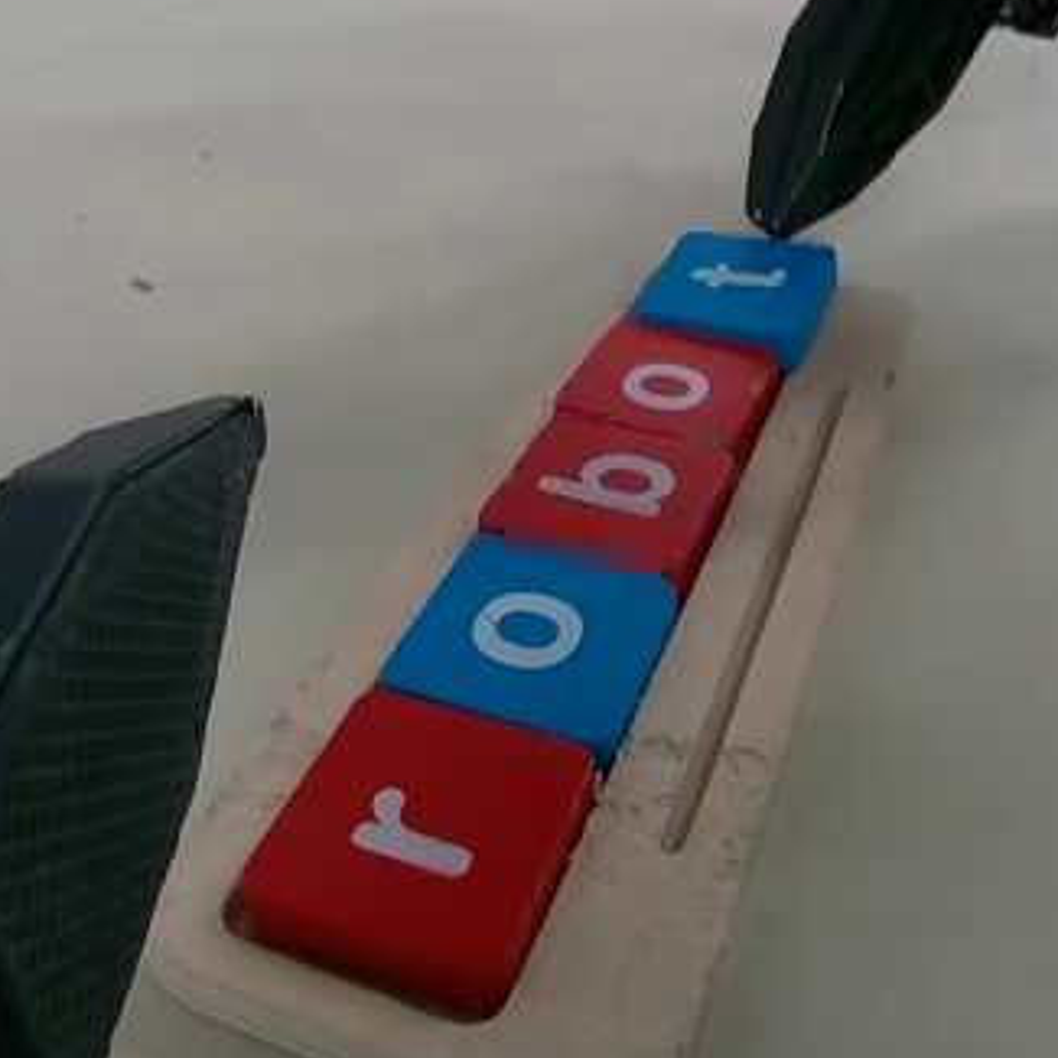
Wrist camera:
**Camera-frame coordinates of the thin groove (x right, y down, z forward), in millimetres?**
(20, 32, 170)

